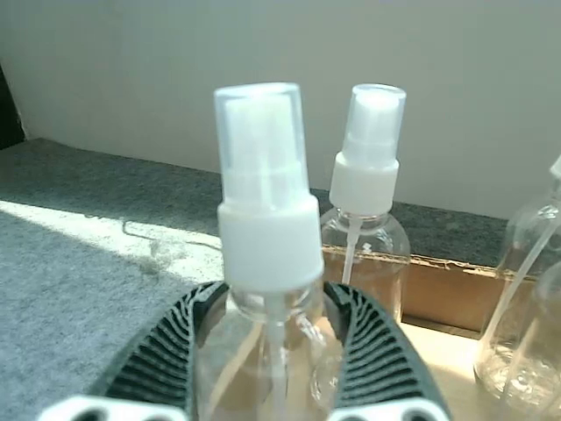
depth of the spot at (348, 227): 14.7 cm.
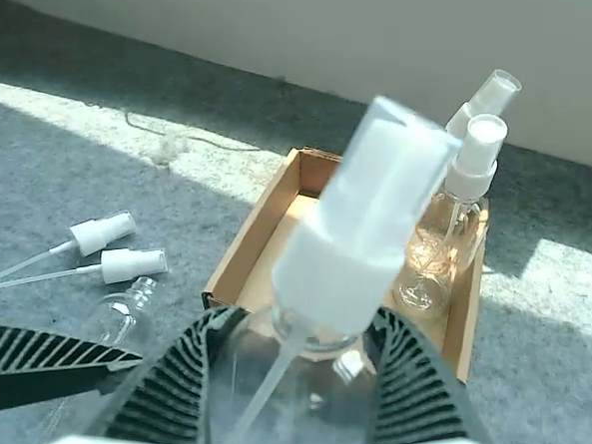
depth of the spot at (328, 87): 48.7 cm.
